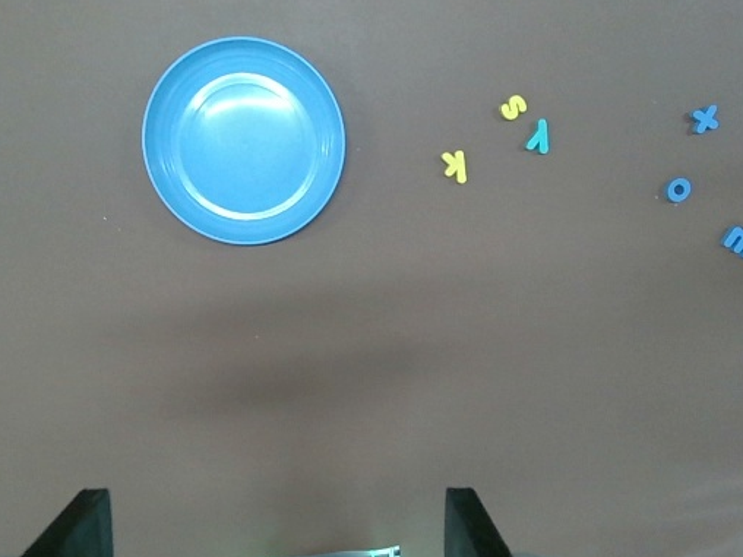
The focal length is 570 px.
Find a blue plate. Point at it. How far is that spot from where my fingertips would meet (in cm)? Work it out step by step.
Where the fingertips would meet: at (280, 501), depth ~ 16.4 cm
Blue plate: at (242, 123), depth ~ 56.4 cm
Forward = object depth - fingertip depth = 56.4 - 16.4 = 40.0 cm
Right of the fingertips ~ -6.3 cm
Down from the fingertips ~ -22.5 cm
Total distance = sqrt(forward**2 + right**2 + down**2) = sqrt(40.0**2 + (-6.3)**2 + (-22.5)**2) = 46.3 cm
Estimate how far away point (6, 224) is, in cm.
58.2
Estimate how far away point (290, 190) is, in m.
0.580
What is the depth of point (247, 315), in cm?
61.5
